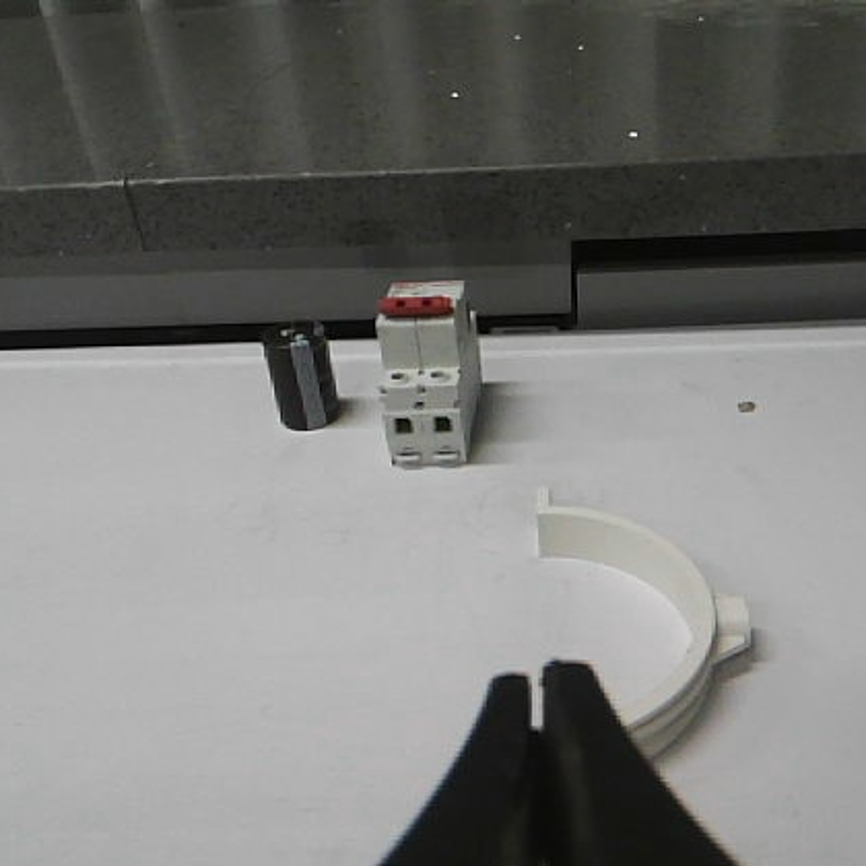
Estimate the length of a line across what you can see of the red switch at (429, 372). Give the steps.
Real size ≈ 8.3 cm
Edge pixels: (425, 282), (435, 468)
Size in pixels = √((435 - 425)² + (468 - 282)²) = 186 px
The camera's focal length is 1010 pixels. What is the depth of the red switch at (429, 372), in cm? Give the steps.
Depth = focal length × real size / size in pixels = 1010 × 8.3 / 186 = 45.1 cm
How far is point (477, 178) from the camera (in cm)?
50.9
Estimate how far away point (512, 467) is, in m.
0.454
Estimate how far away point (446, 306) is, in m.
0.437
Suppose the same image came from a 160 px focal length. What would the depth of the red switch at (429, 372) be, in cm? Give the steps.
Depth = focal length × real size / size in pixels = 160 × 8.3 / 186 = 7.1 cm
